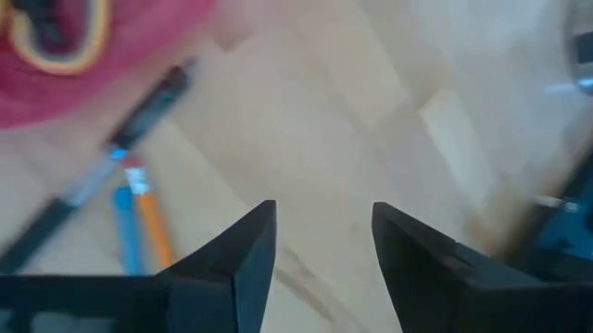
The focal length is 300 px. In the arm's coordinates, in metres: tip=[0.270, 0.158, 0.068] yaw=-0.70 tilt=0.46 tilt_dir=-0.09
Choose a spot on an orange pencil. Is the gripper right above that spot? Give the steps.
Orange pencil: at (153, 226)
Going straight down, the gripper lands at: (261, 183)
Error right in the image ≈ -0.063 m
Error up in the image ≈ -0.019 m
Image right, in the arm's axes = (cos(yaw), sin(yaw)) = (cos(-0.70), sin(-0.70)) = (0.765, -0.644)
Image up, in the arm's axes = (-sin(yaw), cos(yaw)) = (0.644, 0.765)
Move = error right · image right + error up · image up = -0.063 · (0.765, -0.644) + (-0.019) · (0.644, 0.765) = (-0.060, 0.026) m
New position = tip + move = (0.270, 0.158) + (-0.060, 0.026) = (0.210, 0.184) m
Distance to move = √((-0.060)² + 0.026²) = 0.065 m
Lined up (within 0.02 m)? 0.065 ≥ 0.02, so no
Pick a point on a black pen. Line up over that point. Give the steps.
Black pen: at (140, 121)
Going straight down, the gripper lands at: (261, 183)
Error right in the image ≈ -0.066 m
Error up in the image ≈ 0.038 m
Image right, in the arm's axes = (cos(yaw), sin(yaw)) = (cos(-0.70), sin(-0.70)) = (0.765, -0.644)
Image up, in the arm's axes = (-sin(yaw), cos(yaw)) = (0.644, 0.765)
Move = error right · image right + error up · image up = -0.066 · (0.765, -0.644) + 0.038 · (0.644, 0.765) = (-0.026, 0.072) m
New position = tip + move = (0.270, 0.158) + (-0.026, 0.072) = (0.244, 0.230) m
Distance to move = √((-0.026)² + 0.072²) = 0.077 m
Lined up already (within 0.02 m)? 0.077 ≥ 0.02, so no
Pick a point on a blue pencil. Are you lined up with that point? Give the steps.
Blue pencil: at (125, 222)
Going straight down, the gripper lands at: (261, 183)
Error right in the image ≈ -0.076 m
Error up in the image ≈ -0.016 m
Image right, in the arm's axes = (cos(yaw), sin(yaw)) = (cos(-0.70), sin(-0.70)) = (0.765, -0.644)
Image up, in the arm's axes = (-sin(yaw), cos(yaw)) = (0.644, 0.765)
Move = error right · image right + error up · image up = -0.076 · (0.765, -0.644) + (-0.016) · (0.644, 0.765) = (-0.068, 0.037) m
New position = tip + move = (0.270, 0.158) + (-0.068, 0.037) = (0.202, 0.195) m
Distance to move = √((-0.068)² + 0.037²) = 0.077 m
Lined up (within 0.02 m)? 0.077 ≥ 0.02, so no
